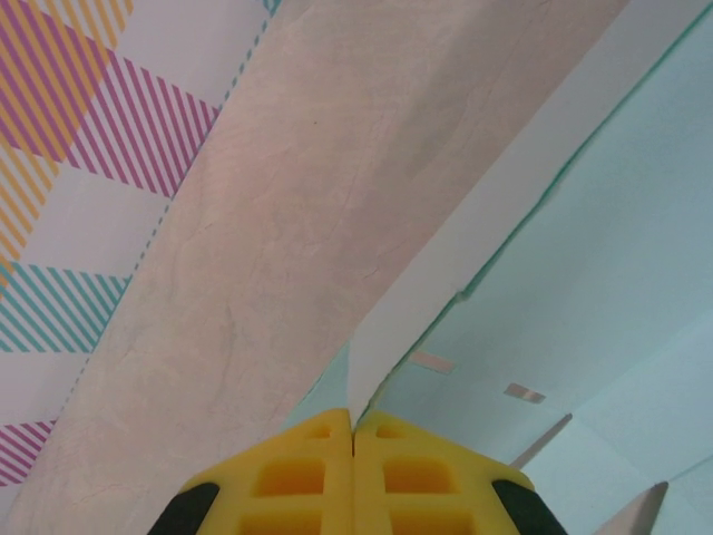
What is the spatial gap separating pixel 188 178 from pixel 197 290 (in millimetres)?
95

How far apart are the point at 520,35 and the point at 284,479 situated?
231mm

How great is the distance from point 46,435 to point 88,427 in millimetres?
101

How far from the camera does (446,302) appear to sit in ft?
0.285

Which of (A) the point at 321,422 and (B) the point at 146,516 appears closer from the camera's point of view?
(A) the point at 321,422

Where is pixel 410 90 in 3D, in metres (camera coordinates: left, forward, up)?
(-0.034, 0.249, 0.102)

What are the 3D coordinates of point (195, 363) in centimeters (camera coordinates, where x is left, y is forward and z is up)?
(11.2, 31.6, -6.9)

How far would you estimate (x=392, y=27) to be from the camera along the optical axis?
26.3 centimetres

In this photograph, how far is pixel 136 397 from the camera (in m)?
0.351

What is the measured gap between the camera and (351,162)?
0.869 ft

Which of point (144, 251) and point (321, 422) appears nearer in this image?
point (321, 422)

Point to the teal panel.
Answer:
(602, 280)

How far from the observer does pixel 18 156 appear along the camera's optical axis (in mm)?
293

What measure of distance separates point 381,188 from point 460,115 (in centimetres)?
5.7

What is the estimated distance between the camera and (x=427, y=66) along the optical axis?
0.804 feet

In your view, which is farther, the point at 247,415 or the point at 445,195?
the point at 247,415

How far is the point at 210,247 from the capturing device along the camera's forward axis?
327mm

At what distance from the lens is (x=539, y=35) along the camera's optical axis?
8.34 inches
